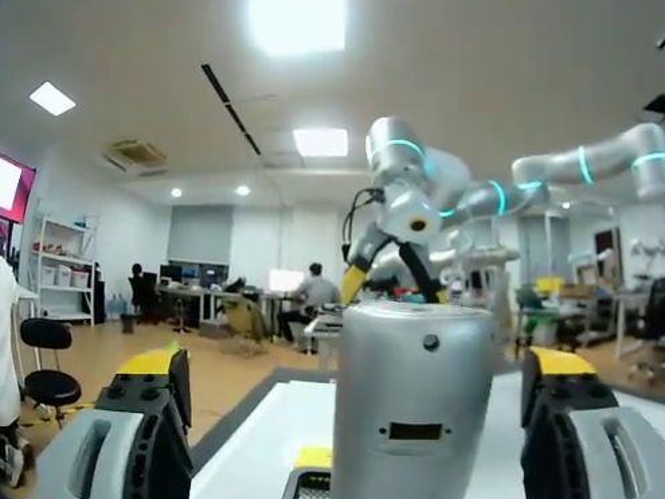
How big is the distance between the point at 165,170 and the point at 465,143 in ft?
14.286

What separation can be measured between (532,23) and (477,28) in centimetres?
42.2

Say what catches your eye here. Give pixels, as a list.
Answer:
- probe (411, 414)

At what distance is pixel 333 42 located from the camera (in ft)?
5.298

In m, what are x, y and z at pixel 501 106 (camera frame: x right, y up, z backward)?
(1.607, 1.363, -2.133)

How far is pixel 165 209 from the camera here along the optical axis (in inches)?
206.48

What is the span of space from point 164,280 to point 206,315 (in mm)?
1133

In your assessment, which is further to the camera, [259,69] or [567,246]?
[567,246]

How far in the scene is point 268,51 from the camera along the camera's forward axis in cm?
175.8

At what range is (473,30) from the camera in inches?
52.59

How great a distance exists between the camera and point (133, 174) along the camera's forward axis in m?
3.902

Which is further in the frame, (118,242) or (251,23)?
(118,242)

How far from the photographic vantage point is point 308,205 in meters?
5.019

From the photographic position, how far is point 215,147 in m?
3.286

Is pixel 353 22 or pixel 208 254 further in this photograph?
pixel 208 254

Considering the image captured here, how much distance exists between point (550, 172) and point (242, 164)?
12.823 ft

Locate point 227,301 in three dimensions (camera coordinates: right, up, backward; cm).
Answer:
(-138.2, -69.7, -353.5)

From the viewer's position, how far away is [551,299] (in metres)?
3.547
